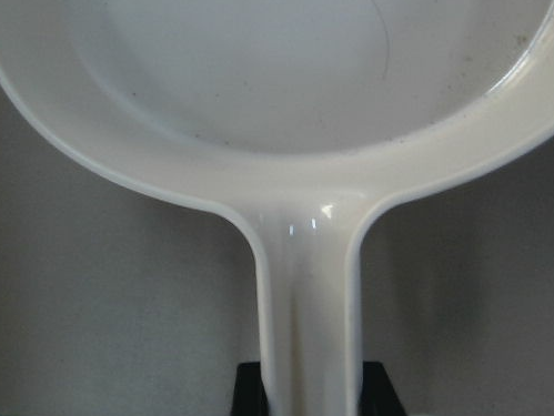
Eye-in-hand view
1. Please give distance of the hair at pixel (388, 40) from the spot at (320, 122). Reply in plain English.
Estimated: 3.8cm.
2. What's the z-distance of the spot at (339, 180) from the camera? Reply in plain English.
Its depth is about 16.0cm.
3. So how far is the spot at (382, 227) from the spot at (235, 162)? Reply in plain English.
I get 7.0cm.
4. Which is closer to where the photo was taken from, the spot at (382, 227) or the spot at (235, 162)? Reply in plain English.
That's the spot at (235, 162).
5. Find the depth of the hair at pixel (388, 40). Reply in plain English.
18.5cm or so.
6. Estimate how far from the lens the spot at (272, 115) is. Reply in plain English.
It's 19.0cm away.
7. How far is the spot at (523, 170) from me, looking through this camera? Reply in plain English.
20.2cm.
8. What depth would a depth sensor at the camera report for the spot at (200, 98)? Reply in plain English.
Somewhere near 19.1cm.
